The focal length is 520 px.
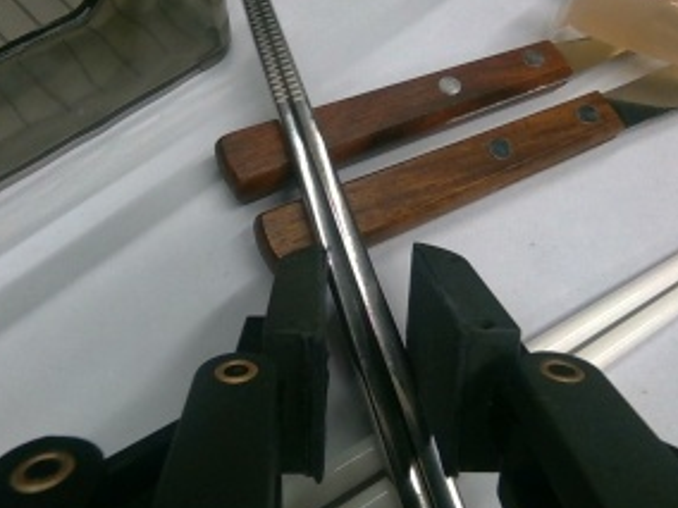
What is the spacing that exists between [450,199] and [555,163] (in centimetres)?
3.4

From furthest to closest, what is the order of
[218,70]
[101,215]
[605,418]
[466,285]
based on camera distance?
[218,70] > [101,215] > [466,285] > [605,418]

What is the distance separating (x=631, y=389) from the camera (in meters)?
0.113

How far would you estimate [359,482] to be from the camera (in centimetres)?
10.0

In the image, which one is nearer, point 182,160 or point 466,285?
point 466,285

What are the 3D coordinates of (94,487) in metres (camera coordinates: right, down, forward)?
(-0.025, 0.024, 0.053)

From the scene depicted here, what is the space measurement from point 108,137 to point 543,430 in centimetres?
12.1

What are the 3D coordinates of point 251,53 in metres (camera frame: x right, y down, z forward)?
(-0.025, -0.058, 0.149)

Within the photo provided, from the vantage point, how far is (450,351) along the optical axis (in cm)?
7.5

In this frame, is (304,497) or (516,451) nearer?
(516,451)

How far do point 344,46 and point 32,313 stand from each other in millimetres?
110

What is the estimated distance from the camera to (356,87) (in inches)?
5.75

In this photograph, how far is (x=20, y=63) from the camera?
0.338 feet

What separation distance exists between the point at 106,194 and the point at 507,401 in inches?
4.03

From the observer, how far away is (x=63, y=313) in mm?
111

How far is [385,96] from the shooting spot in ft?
0.429

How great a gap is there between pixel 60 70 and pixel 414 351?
0.095 m

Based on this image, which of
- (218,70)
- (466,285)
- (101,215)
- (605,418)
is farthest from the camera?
(218,70)

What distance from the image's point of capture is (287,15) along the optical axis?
157 mm

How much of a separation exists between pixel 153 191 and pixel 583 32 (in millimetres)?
124

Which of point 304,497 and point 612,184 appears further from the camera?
point 612,184

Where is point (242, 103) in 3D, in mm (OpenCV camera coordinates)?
(-26, -41, 141)

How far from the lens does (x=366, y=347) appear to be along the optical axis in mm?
92
